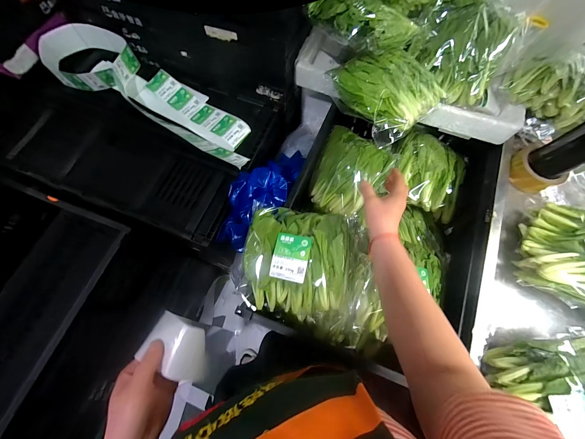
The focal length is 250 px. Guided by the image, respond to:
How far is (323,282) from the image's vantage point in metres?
0.419

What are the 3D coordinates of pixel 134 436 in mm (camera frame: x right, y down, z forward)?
(-173, 238, 270)

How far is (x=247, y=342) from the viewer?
1148 millimetres

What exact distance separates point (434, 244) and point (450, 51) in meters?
0.408

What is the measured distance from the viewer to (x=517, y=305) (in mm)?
543

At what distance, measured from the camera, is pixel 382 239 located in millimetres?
383

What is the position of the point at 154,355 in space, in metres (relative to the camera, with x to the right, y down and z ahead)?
(-0.172, 0.169, 0.306)

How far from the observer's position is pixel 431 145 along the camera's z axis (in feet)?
1.968

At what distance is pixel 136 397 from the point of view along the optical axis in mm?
282

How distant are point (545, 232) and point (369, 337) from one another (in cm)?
39.3

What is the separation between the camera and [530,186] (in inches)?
20.25

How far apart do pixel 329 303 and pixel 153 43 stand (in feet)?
2.378

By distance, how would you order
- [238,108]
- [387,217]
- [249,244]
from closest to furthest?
1. [387,217]
2. [249,244]
3. [238,108]

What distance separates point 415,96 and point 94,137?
28.67 inches

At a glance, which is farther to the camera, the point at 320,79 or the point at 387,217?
the point at 320,79

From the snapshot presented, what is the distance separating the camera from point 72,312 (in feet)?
1.597

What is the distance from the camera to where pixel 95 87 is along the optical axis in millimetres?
623

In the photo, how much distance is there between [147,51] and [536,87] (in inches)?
34.84

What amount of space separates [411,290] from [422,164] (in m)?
0.360

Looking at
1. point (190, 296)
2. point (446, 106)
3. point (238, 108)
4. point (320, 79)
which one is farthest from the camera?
point (190, 296)

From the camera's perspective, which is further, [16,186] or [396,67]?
[16,186]

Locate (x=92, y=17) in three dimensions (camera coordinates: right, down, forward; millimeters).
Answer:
(-479, -483, 591)
